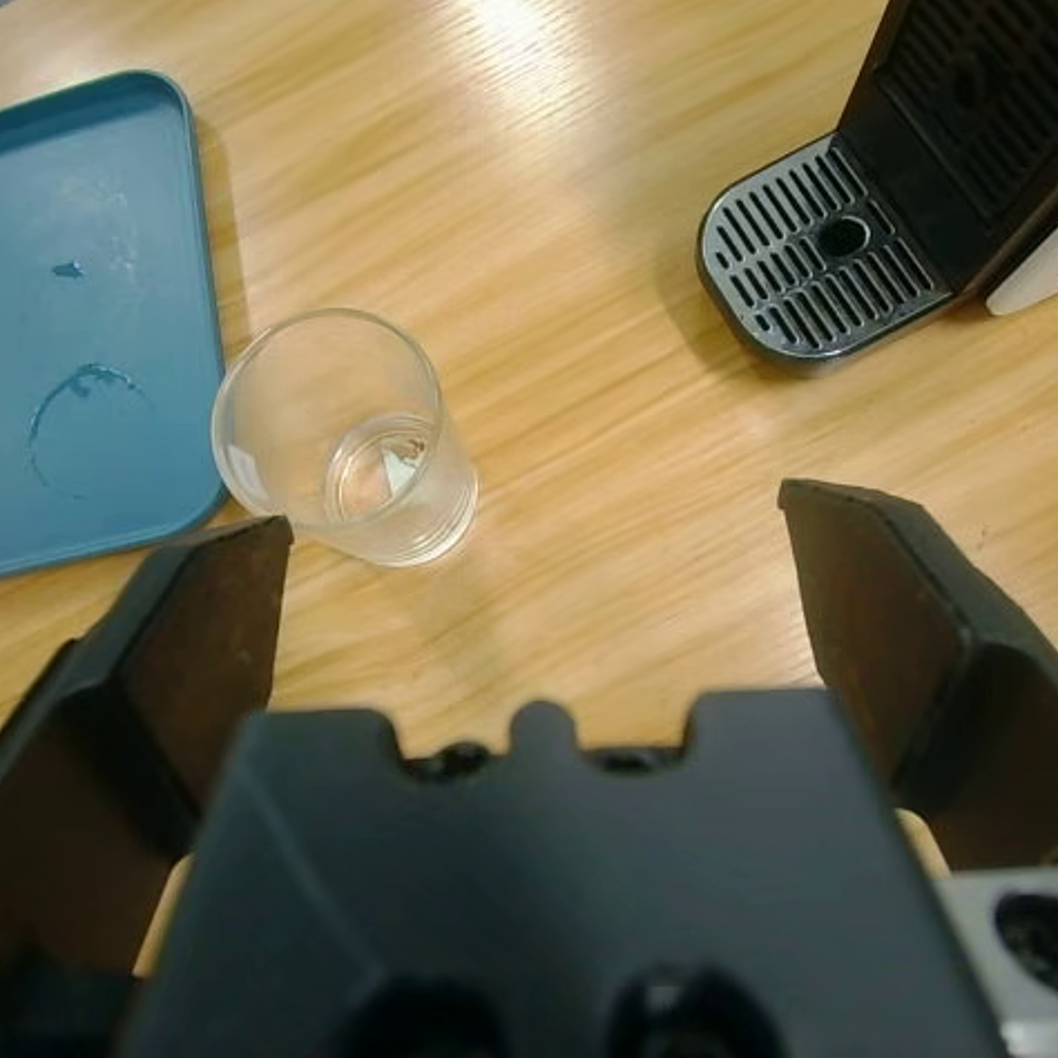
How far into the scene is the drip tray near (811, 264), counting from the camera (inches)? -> 10.1 inches
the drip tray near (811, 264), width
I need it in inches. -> 3.0 inches
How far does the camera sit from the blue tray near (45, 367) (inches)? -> 12.0 inches
